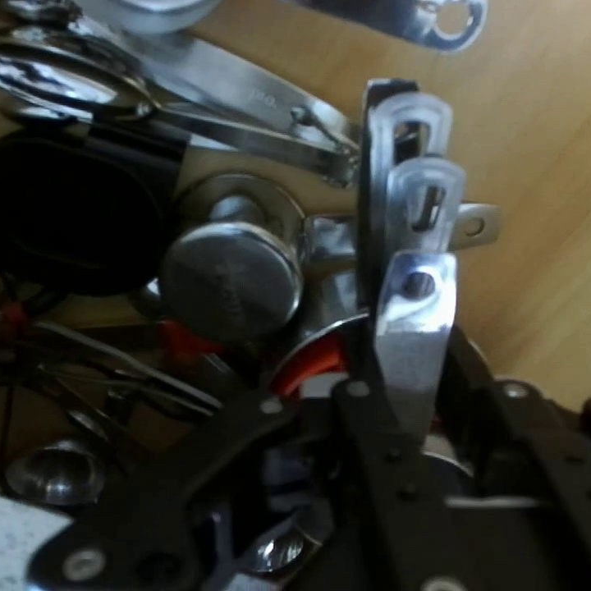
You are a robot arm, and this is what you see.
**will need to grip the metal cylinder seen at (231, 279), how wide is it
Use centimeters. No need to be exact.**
4

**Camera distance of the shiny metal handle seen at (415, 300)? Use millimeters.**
157

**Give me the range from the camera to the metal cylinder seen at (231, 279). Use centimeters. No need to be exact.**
19

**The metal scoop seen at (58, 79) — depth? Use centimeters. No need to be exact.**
17

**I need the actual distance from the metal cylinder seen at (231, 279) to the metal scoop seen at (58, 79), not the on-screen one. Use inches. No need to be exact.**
3

